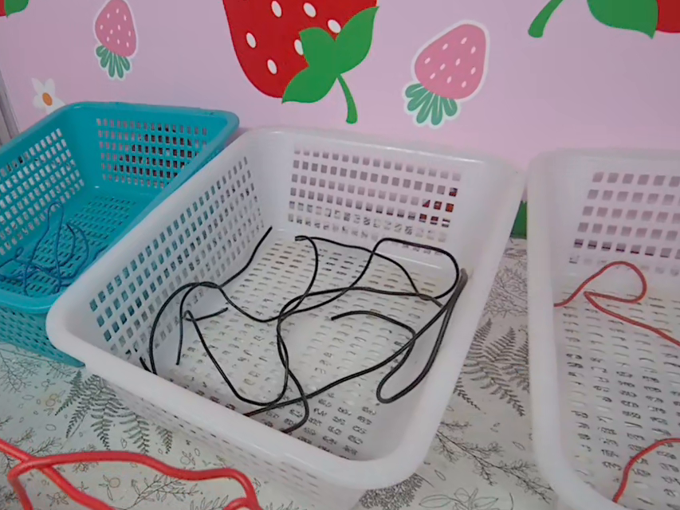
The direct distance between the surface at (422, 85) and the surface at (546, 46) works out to 11 cm.
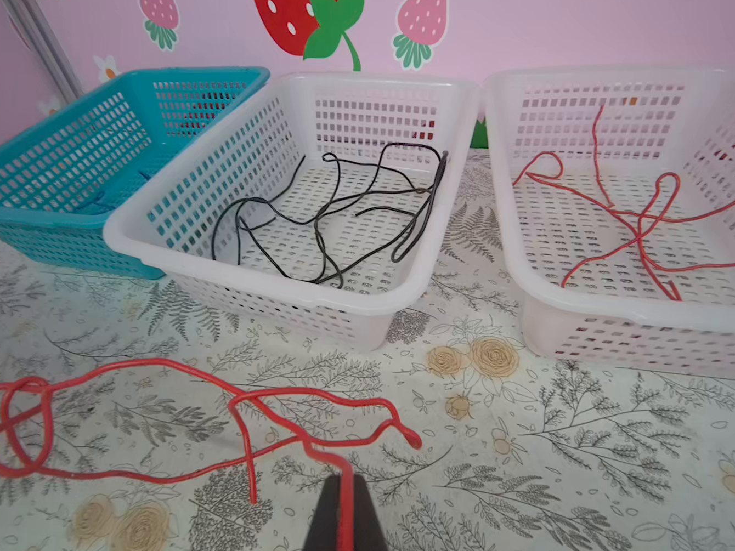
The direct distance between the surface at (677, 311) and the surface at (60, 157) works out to 65 cm.
